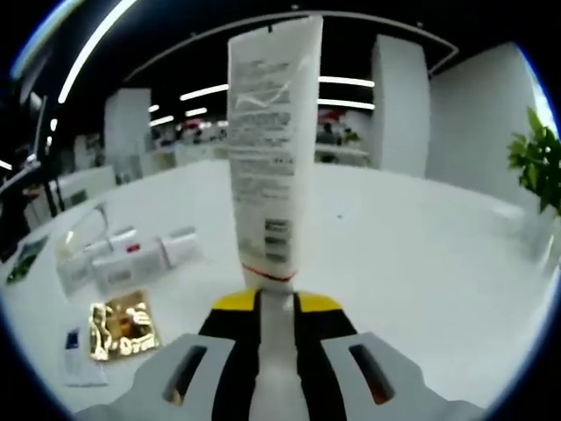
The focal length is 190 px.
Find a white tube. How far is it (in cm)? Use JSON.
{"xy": [273, 74], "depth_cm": 6.9}
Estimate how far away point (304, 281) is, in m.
0.162
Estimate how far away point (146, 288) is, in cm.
13.4
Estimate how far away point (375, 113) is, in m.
2.287
